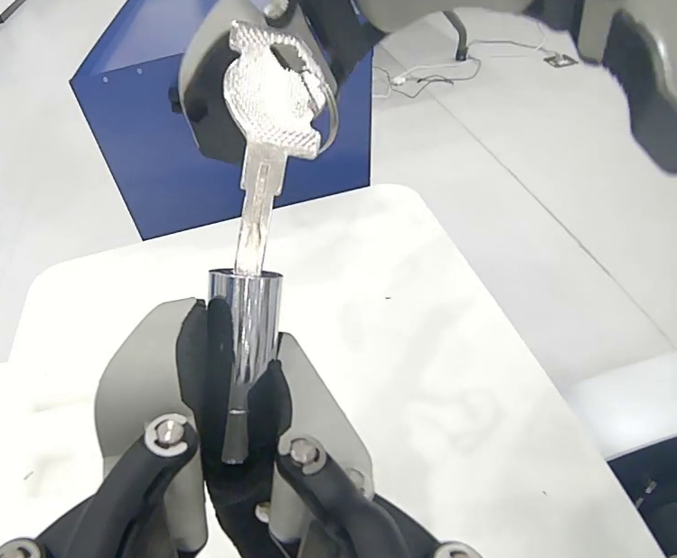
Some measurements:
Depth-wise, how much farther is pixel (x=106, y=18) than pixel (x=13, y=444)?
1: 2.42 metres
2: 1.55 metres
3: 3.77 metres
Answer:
3
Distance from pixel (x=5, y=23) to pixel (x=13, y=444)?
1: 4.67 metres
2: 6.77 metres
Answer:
2
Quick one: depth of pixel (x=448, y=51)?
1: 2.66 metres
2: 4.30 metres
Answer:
1
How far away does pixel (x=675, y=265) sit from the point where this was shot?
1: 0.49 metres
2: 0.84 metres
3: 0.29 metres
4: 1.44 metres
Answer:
4
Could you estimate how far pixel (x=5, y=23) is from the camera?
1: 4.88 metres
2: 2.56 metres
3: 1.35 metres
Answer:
1
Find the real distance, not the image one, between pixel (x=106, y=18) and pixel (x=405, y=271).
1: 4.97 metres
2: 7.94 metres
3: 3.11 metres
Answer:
1
